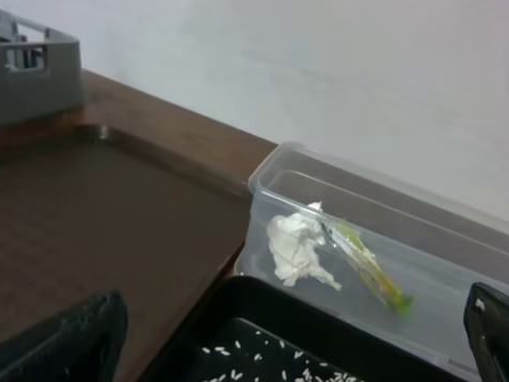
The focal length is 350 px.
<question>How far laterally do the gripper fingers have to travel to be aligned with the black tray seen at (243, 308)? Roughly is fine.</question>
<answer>Left 4 cm.</answer>
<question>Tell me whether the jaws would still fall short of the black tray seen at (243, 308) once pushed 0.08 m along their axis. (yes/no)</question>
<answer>Yes.</answer>
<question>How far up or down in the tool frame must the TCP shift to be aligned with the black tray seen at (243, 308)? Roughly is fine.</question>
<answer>Down 14 cm.</answer>
